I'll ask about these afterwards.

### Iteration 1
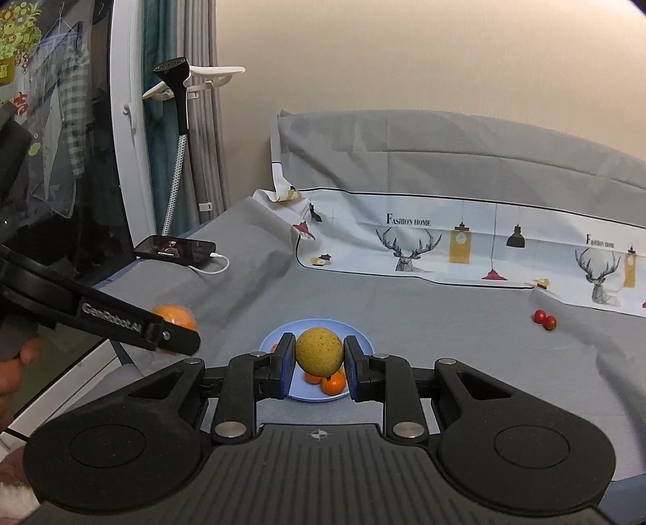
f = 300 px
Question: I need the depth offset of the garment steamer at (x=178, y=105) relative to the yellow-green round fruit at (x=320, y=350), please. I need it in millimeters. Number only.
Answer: 647

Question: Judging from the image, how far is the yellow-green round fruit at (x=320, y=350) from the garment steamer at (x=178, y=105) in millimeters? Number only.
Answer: 961

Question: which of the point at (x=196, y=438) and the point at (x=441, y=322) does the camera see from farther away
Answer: point at (x=441, y=322)

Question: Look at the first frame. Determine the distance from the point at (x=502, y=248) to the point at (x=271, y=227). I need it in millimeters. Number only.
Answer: 626

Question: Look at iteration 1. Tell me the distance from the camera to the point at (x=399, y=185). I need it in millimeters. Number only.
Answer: 796


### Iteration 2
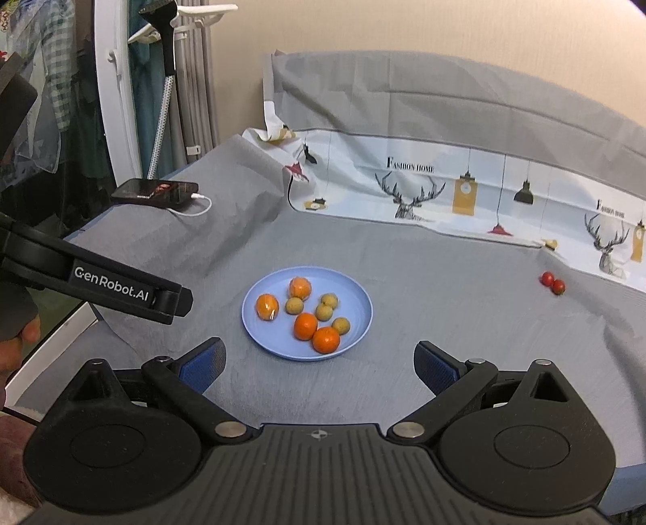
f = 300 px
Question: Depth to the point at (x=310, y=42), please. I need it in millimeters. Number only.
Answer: 785

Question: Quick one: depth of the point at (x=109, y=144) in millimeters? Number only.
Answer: 895

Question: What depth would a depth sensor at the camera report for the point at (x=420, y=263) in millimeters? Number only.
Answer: 580

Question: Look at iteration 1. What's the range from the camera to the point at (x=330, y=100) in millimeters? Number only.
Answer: 931

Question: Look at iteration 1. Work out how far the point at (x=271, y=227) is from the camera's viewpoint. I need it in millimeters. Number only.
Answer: 706

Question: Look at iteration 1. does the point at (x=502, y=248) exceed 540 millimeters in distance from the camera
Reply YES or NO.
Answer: YES

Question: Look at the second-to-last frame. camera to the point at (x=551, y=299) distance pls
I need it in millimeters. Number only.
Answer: 580

